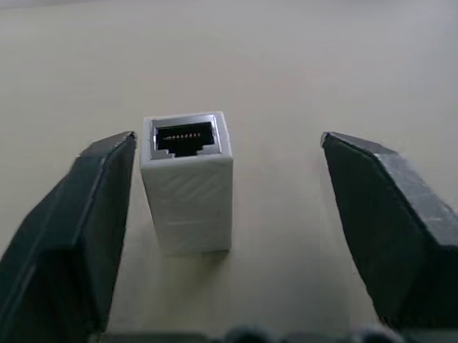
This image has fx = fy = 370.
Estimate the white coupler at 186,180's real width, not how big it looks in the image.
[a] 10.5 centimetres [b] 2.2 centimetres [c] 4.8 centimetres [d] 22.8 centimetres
[b] 2.2 centimetres
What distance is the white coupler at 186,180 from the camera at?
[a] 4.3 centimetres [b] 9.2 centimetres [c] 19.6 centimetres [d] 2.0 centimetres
[b] 9.2 centimetres
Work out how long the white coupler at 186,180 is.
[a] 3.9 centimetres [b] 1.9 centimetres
[a] 3.9 centimetres
